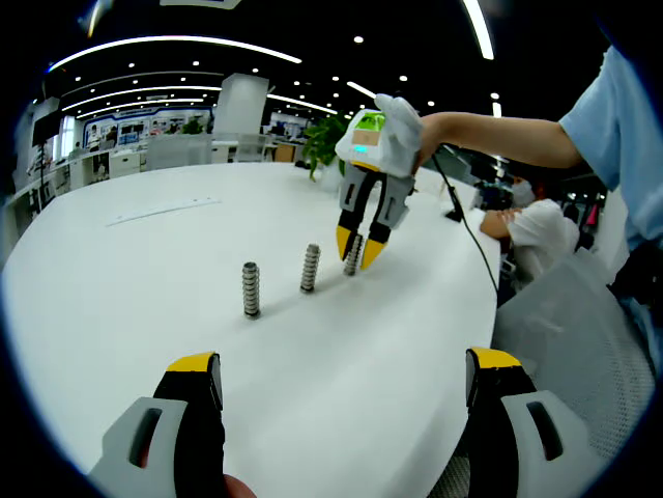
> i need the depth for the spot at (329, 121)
Around 647 millimeters.
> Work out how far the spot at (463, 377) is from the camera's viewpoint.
About 173 millimeters from the camera.
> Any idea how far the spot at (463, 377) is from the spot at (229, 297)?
~262 millimeters
